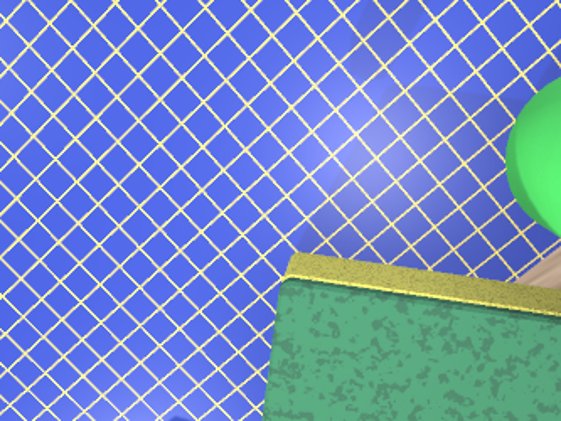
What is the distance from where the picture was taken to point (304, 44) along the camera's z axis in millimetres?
156

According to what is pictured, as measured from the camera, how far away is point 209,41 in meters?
0.159

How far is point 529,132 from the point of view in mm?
131

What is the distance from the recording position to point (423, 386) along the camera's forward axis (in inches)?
4.91

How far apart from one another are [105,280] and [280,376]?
8.4 centimetres

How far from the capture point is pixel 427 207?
15.8cm

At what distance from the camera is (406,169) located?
15.7 centimetres

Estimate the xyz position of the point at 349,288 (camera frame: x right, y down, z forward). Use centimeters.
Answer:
(2.0, 2.2, 12.5)

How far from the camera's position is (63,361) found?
181mm

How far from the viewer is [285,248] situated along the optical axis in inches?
6.52

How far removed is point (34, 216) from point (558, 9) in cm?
19.7

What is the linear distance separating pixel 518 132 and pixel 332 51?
0.067 meters

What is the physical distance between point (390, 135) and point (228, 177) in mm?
59

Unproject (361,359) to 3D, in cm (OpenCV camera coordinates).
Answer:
(2.3, 4.3, 12.6)
